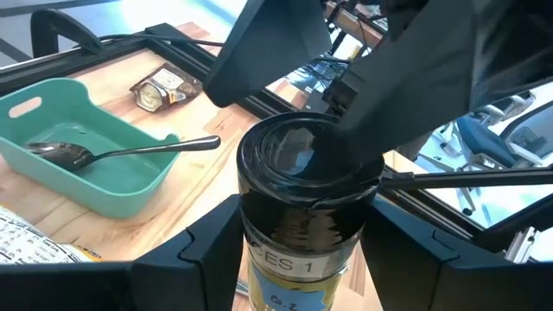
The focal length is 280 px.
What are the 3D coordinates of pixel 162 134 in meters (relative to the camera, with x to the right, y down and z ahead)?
(-0.160, -0.033, 0.385)

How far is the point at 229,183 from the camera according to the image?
38.0 cm

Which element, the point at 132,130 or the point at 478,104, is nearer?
the point at 478,104

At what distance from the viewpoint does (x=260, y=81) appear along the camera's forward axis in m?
0.113

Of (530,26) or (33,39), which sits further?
(33,39)

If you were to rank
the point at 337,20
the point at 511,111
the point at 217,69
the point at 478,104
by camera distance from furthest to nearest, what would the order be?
the point at 511,111
the point at 337,20
the point at 217,69
the point at 478,104

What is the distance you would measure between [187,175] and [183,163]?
20 millimetres

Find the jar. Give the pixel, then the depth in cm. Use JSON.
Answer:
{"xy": [302, 207], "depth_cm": 7.0}

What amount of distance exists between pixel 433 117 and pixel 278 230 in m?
0.049

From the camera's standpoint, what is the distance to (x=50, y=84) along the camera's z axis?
28.7 centimetres

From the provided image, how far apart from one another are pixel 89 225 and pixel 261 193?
10.65 inches

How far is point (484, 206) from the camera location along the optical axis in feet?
8.192

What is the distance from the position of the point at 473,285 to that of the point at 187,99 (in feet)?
1.517

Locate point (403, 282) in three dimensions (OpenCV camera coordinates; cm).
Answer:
(3.3, 3.3, 7.4)

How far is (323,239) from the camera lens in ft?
0.256

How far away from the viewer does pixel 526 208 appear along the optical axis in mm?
461

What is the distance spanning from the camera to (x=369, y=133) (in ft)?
0.205

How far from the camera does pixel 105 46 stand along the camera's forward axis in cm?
42.8
